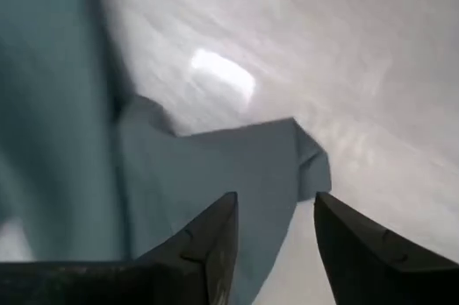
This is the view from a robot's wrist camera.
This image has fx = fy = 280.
- depth at the dark teal-green cloth garment at (82, 167): 0.22 metres
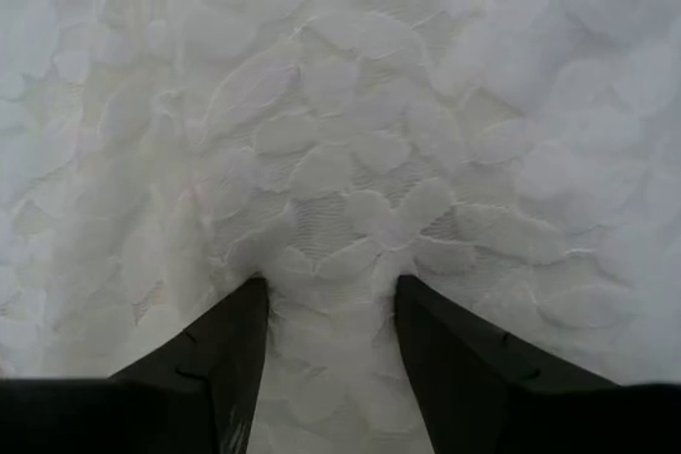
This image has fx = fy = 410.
- depth at the white garment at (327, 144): 0.09 metres
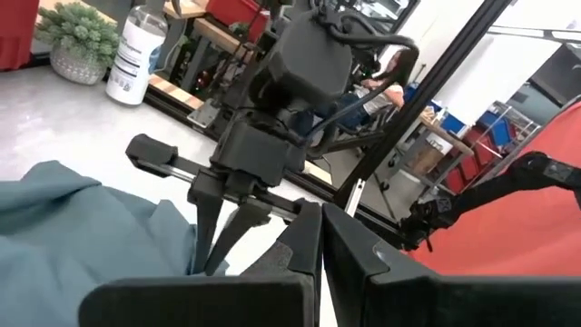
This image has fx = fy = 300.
- depth at the dark teal-green cloth garment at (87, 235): 0.34 metres
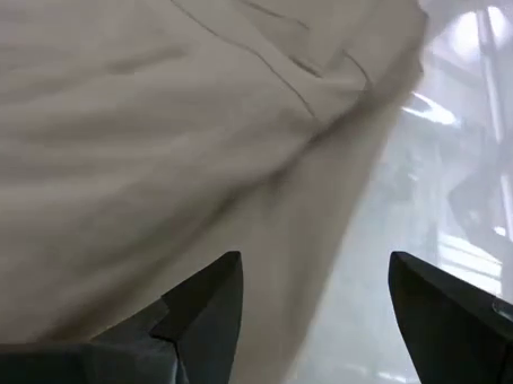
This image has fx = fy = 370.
- depth at the cloth at (137, 147): 0.15 metres
